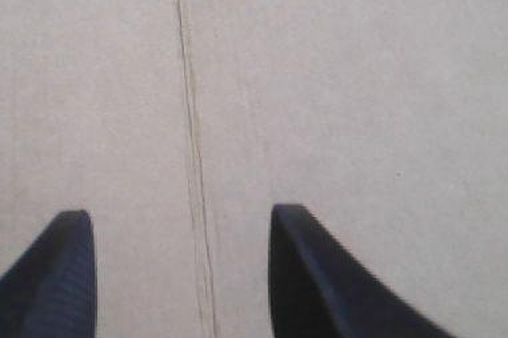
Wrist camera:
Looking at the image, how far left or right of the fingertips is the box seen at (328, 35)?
right by 7.0 cm
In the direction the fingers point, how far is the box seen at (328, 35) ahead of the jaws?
18.7 cm
